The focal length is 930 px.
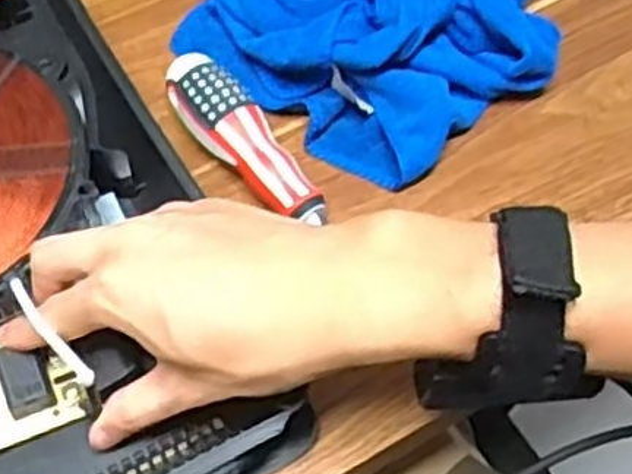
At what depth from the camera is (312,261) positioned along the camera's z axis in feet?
1.09

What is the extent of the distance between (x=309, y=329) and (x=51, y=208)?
0.484ft

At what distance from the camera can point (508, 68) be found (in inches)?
19.94

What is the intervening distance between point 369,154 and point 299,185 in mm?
57

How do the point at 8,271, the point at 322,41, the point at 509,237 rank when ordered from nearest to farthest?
the point at 509,237, the point at 8,271, the point at 322,41

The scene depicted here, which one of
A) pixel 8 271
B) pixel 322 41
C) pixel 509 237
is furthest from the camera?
pixel 322 41

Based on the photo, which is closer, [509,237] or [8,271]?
[509,237]

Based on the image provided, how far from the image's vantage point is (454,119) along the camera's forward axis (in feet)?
1.63

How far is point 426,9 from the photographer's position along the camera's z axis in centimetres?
49.6

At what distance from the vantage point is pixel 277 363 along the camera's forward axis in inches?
13.04

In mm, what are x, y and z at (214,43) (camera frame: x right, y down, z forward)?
(-59, -112, 532)

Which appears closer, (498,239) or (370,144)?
(498,239)

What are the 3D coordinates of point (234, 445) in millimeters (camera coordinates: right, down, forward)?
(-32, 81, 363)

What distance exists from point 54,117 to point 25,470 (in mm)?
162

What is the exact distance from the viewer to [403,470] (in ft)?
1.82

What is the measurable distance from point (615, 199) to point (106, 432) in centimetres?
28.5

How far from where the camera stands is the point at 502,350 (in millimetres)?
316

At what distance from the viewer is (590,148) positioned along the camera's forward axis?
51.5 centimetres

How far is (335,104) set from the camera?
19.98 inches

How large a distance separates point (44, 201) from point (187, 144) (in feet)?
0.35

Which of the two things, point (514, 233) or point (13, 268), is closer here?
point (514, 233)

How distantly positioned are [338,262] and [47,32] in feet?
0.87

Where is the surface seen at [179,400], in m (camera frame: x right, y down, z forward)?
(-0.053, 0.063, 0.359)
